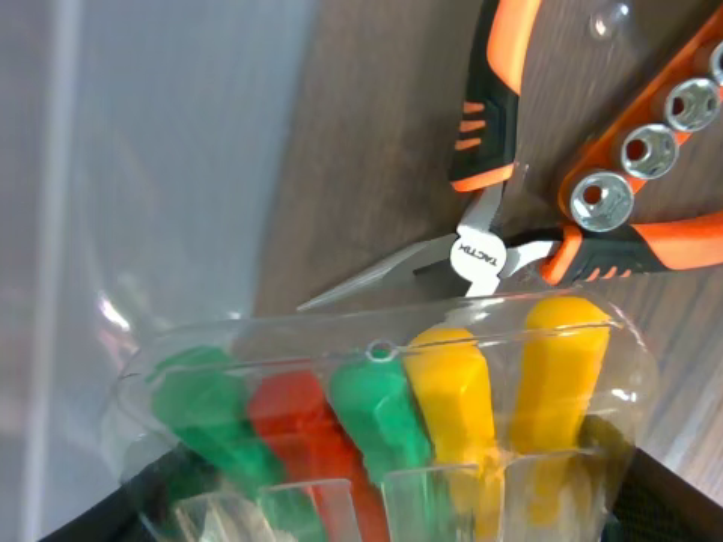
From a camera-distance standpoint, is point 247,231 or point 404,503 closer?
point 404,503

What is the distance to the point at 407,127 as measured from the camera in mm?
149

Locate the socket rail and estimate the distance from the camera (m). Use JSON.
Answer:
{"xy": [678, 104], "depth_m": 0.118}

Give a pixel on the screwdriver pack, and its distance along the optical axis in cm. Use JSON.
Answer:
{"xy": [393, 399], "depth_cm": 6.5}

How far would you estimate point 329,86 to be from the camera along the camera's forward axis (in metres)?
0.15

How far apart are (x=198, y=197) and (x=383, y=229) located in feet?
0.21

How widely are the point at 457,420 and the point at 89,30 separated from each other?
16.5 cm

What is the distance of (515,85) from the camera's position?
0.12 m

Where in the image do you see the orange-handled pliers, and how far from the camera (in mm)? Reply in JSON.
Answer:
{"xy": [482, 258], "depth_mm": 140}

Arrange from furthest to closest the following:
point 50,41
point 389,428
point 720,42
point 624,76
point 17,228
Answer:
point 17,228
point 50,41
point 624,76
point 720,42
point 389,428

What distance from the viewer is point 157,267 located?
18.0 cm

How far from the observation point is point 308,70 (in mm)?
150

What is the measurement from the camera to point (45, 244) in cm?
18.6

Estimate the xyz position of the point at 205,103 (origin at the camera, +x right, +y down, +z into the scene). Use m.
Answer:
(-0.049, -0.053, 0.159)

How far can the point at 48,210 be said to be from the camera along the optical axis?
0.595ft

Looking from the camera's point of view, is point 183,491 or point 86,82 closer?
point 183,491

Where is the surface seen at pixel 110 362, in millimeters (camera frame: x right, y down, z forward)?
(-95, 35, 196)

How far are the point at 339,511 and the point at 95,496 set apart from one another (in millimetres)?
195

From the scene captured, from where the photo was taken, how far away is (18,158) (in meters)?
0.18

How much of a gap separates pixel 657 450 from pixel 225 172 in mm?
178
